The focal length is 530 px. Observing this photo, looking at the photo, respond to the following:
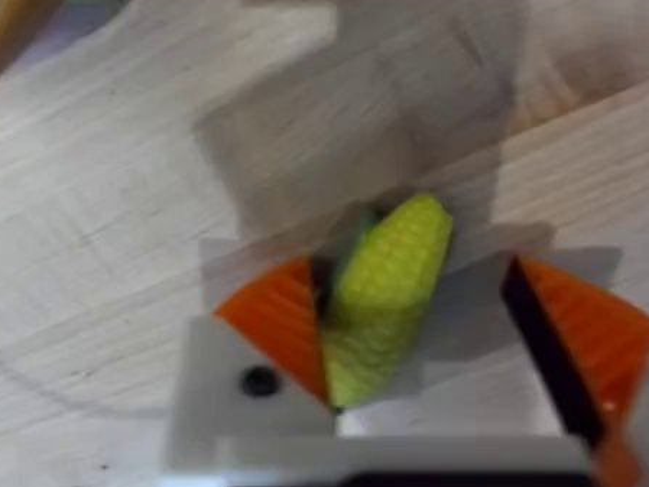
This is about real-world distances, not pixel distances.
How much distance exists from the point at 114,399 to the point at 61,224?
3.24 inches

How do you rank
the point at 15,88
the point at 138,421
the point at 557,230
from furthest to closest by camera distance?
the point at 138,421, the point at 557,230, the point at 15,88

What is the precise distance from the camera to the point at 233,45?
0.540ft

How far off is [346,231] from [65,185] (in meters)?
0.101

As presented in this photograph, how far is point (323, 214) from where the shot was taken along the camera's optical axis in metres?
0.190

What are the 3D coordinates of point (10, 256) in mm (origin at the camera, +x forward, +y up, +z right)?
(189, -5, -118)

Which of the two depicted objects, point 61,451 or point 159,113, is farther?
point 61,451

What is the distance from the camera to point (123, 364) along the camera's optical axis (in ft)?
0.699

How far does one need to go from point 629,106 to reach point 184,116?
147 mm

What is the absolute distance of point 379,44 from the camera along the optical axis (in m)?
0.168

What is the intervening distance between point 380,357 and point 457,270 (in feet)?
0.146

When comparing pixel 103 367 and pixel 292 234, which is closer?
pixel 292 234

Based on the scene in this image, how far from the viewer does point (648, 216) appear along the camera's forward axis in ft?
0.652

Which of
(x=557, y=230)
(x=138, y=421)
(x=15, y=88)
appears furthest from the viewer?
(x=138, y=421)

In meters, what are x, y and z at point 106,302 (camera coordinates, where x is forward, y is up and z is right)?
(0.200, -0.023, -0.086)

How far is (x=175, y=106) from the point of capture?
0.171 meters

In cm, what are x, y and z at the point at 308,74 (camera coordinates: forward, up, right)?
(17.0, 5.4, -0.5)

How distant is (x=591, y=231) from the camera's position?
20.0 cm

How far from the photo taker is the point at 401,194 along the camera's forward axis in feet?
0.621

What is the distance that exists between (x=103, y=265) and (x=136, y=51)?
79 millimetres

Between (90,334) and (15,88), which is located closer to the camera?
(15,88)

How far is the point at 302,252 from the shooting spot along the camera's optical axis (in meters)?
0.196

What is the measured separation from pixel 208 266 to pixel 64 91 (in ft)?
0.253
